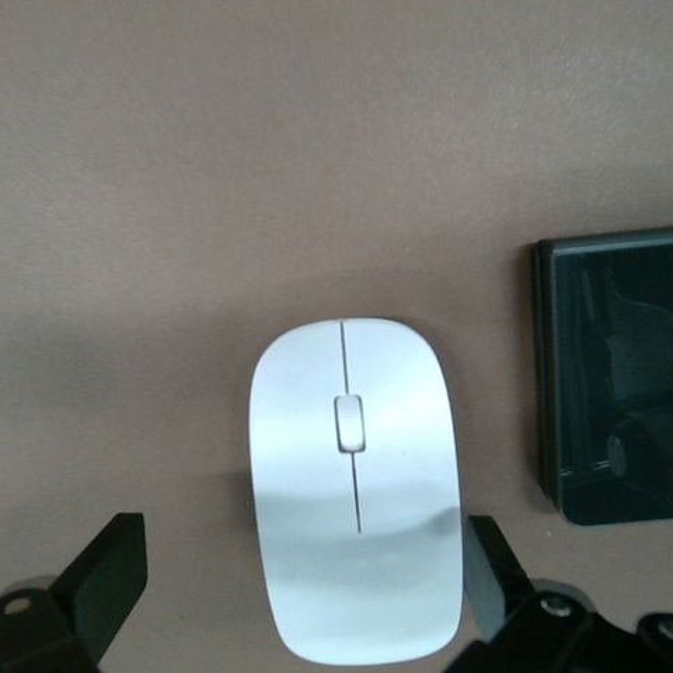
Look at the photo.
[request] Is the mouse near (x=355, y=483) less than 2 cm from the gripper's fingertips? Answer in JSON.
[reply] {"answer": false}
